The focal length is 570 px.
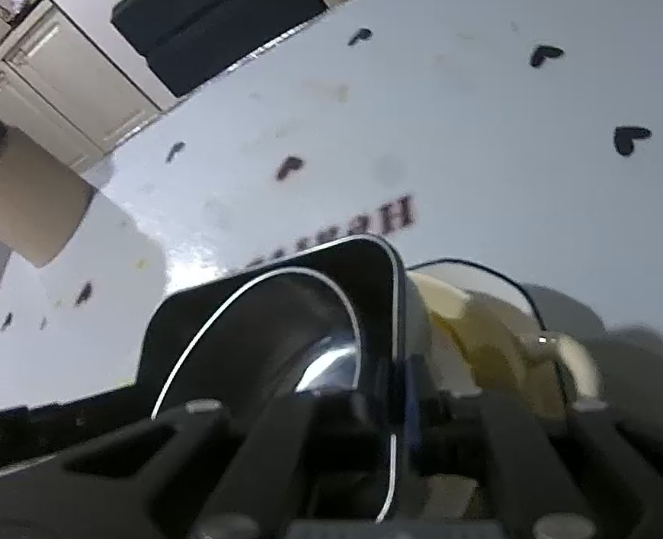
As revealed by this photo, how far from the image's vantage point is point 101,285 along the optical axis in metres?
0.597

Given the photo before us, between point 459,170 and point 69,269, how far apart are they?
0.522 m

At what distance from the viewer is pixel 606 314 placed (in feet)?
0.867

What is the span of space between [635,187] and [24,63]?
277.5cm

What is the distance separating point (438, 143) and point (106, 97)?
8.215 ft

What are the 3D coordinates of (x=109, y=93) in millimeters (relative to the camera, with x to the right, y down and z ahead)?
(-1077, -814, 2476)

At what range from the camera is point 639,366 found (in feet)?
0.788

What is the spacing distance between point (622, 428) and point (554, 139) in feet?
0.994

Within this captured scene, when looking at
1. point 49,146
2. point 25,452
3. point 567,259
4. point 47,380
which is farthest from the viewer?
point 49,146

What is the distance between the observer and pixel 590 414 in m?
0.083

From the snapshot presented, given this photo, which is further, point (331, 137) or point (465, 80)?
point (331, 137)

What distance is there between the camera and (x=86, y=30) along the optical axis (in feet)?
7.122

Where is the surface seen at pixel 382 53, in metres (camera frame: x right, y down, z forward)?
(0.045, -0.206, 0.516)

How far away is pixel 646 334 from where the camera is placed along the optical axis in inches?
9.67

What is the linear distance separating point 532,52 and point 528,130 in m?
0.086

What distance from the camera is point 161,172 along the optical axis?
653 mm

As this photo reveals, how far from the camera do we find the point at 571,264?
0.290 meters

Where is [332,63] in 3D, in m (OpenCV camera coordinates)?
(-0.002, -0.210, 0.556)

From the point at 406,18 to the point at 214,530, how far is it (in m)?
0.551

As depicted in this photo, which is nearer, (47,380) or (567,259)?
(567,259)

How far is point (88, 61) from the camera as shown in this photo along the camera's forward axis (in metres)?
2.319

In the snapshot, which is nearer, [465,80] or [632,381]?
[632,381]

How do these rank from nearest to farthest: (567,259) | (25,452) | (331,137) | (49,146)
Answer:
1. (25,452)
2. (567,259)
3. (331,137)
4. (49,146)
